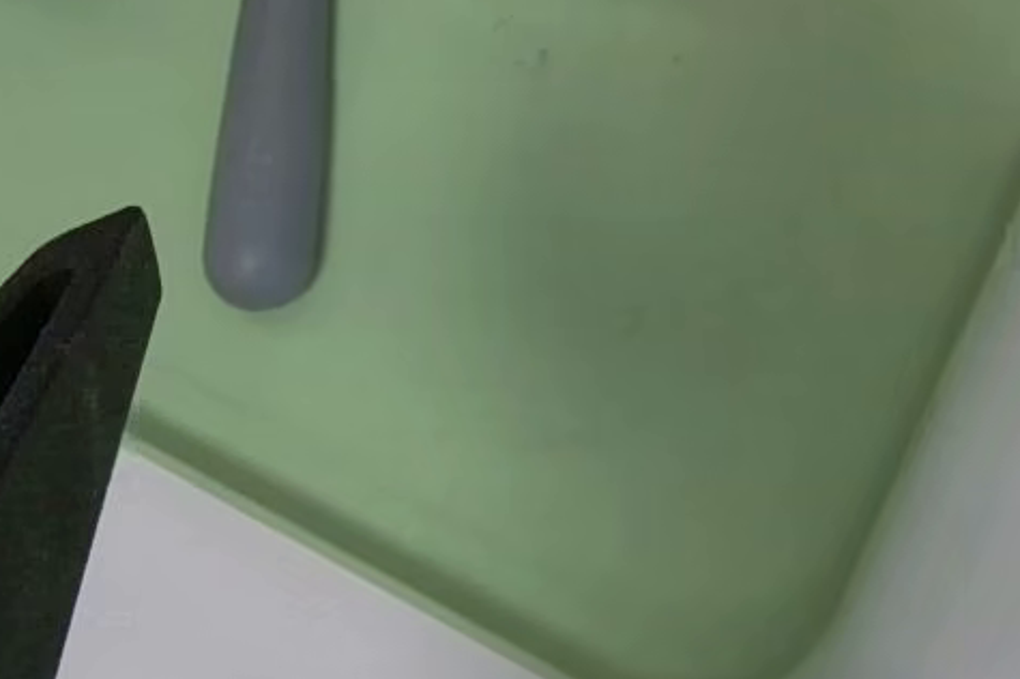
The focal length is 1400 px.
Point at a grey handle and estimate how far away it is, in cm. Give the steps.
Pixel: (280, 63)
Opposite edges: (224, 117), (328, 127)
Size in pixels = √((328 - 224)² + (127 - 117)²) = 104 px
Actual size ≈ 2.3 cm
Distance = focal length × actual size / size in pixels = 1400 × 2.3 / 104 = 31.0 cm
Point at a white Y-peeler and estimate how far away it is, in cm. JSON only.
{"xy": [269, 170], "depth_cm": 29.8}
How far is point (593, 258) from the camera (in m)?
0.292
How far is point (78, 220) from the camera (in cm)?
33.2
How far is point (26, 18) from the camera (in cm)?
34.9
